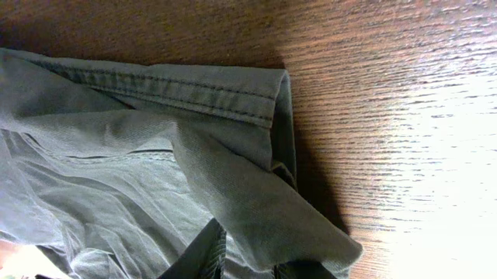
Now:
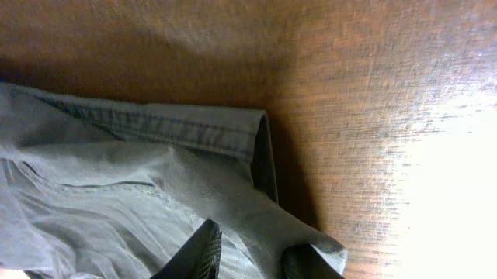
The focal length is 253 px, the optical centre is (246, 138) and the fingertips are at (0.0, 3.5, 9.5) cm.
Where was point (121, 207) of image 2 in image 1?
[129, 179]
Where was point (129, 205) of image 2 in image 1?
[137, 177]
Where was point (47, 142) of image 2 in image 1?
[46, 112]
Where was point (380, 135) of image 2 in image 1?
[406, 81]
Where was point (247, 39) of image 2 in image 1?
out of view
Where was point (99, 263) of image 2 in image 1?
[108, 238]
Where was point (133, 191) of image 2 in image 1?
[141, 159]
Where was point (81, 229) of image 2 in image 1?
[89, 204]
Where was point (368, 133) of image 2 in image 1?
[392, 80]
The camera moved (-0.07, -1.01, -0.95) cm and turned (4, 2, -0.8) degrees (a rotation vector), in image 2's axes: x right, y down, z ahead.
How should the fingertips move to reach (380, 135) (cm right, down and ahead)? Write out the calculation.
In image 1: (406, 81)
Lens distortion: small
Without the rotation = (406, 81) rotated by (-4, -2, 0.8) degrees = (393, 102)
Shift in y = 102 − 135 = -33 px
Pixels from centre = 102 − 138 = -36 px
Depth = (focal length × move down − pixels from centre × move ahead) ÷ shift = (253 × (-1.01) − (-36) × (-0.95)) ÷ (-33) = (-255.53 − 34.2) ÷ (-33) = -289.73 ÷ (-33) = 8.8 cm
Right of the camera = (x − centre x) × depth ÷ focal length = (380 − 246) × 8.8 ÷ 253 = 4.7 cm
Down from the camera = (y − centre y) × depth ÷ focal length = (135 − 138) × 8.8 ÷ 253 = -0.1 cm
Offset = (right, down, depth) − fingertips = (4.7, -0.1, 8.8) − (0.0, 3.5, 9.5) = (4.7, -3.6, -0.7) cm
Between the fingers? no
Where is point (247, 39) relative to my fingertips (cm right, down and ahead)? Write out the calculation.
In image 1: out of view, so can't triangulate
Depth by eye ≈ 8.5 cm
Right of the camera = (x − centre x) × depth ÷ focal length = (247 − 246) × 8.5 ÷ 253 = 0.0 cm
Down from the camera = (y − centre y) × depth ÷ focal length = (39 − 138) × 8.5 ÷ 253 = -3.3 cm
Offset = (right, down, depth) − fingertips = (0.0, -3.3, 8.5) − (0.0, 3.5, 9.5) = (0.0, -6.8, -1.0) cm
Between the fingers? no
